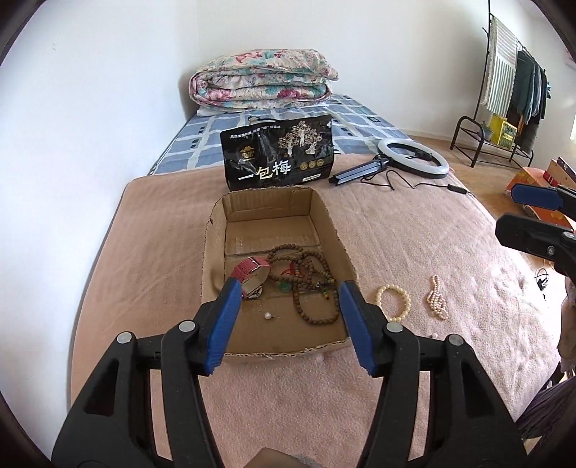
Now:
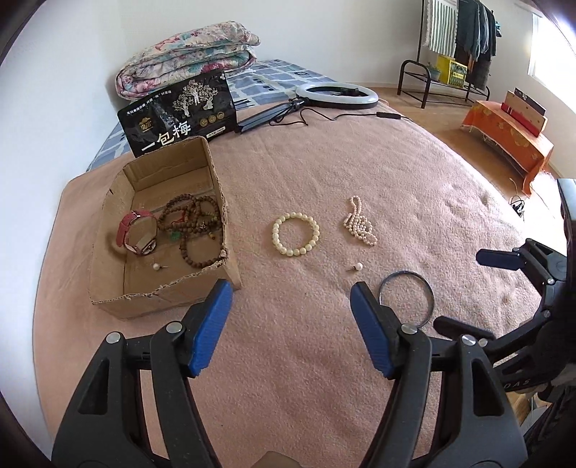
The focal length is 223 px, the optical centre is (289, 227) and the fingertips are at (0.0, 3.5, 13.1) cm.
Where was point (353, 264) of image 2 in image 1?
[431, 333]
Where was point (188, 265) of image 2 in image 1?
[304, 321]
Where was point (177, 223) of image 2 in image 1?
[289, 276]
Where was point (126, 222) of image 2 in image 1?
[245, 269]
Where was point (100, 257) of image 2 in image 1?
[207, 296]
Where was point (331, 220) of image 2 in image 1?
[418, 295]
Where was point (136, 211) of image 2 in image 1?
[251, 257]
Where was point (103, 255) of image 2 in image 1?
[209, 295]
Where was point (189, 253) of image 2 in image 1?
[303, 309]
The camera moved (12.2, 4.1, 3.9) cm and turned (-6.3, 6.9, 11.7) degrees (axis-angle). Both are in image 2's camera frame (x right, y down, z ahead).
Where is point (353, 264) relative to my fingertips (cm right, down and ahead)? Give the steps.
In image 1: (431, 333)
Lens distortion: too large to triangulate
Depth by eye ~ 24.0 cm
Right of the camera ~ 7.2 cm
Down from the camera ~ 4.2 cm
Offset = (right, down, depth) - fingertips = (7.2, 4.2, 24.0) - (0.0, 3.5, 13.1) = (7.2, 0.7, 10.9) cm
If I closed now, would that point be between the fingertips? no
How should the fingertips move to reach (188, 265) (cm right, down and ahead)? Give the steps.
In image 1: (304, 321)
Lens distortion: too large to triangulate
Depth by eye ~ 23.9 cm
Right of the camera ~ -11.8 cm
Down from the camera ~ 4.5 cm
Offset = (right, down, depth) - fingertips = (-11.8, 4.5, 23.9) - (0.0, 3.5, 13.1) = (-11.8, 1.0, 10.8) cm
If I closed now, would that point be between the fingertips? no
